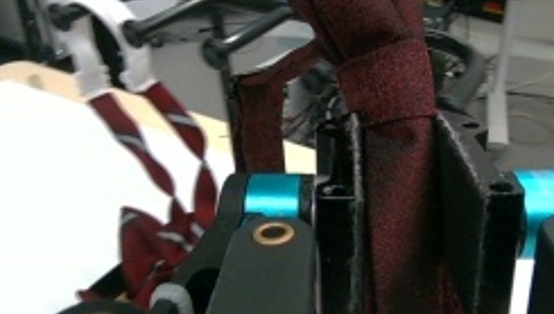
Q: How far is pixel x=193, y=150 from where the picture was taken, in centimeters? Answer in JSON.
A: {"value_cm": 26.4}
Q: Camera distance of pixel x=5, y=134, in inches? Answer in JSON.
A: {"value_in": 20.7}
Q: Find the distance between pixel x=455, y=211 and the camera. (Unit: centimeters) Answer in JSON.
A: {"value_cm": 8.7}
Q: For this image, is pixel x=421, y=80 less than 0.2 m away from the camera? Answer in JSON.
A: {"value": true}
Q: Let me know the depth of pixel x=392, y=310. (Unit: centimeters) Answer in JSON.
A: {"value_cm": 9.5}
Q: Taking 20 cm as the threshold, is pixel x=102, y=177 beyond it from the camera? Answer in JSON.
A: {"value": true}
